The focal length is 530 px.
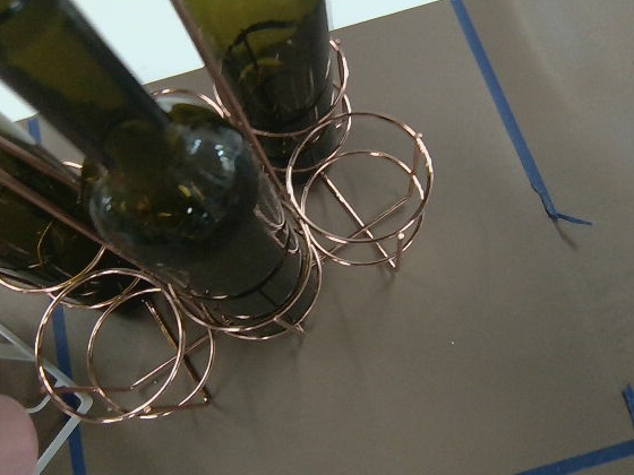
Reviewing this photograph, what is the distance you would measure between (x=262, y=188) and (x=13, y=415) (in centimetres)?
24.2

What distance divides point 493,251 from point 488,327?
0.195 feet

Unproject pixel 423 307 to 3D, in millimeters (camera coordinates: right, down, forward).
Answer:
(82, 53, 401)

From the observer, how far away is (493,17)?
46.8 centimetres

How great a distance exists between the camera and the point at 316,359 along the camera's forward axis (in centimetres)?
39.8

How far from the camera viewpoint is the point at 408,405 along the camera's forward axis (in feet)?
1.254

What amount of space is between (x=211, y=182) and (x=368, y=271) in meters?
0.234

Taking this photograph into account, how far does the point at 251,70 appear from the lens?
0.299 meters

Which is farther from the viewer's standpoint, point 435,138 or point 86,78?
point 435,138

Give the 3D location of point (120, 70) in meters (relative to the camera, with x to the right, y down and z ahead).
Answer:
(-0.059, -0.050, 0.159)

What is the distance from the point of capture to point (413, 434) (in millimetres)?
376

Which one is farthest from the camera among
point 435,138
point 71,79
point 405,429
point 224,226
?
point 435,138

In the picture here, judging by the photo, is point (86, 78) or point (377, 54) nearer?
point (86, 78)

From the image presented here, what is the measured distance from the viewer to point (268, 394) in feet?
1.294

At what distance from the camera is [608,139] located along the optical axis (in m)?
0.425

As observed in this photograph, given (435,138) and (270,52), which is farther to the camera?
(435,138)

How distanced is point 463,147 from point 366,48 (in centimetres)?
12.8

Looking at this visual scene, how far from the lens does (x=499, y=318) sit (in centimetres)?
39.3

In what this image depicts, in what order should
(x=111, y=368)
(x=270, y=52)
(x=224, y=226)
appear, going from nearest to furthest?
(x=224, y=226) → (x=270, y=52) → (x=111, y=368)

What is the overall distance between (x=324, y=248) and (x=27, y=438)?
23.8 cm

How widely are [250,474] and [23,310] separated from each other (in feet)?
0.747

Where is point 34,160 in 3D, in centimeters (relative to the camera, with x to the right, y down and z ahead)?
(-14.5, -4.0, 27.4)

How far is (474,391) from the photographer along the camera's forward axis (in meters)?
0.380
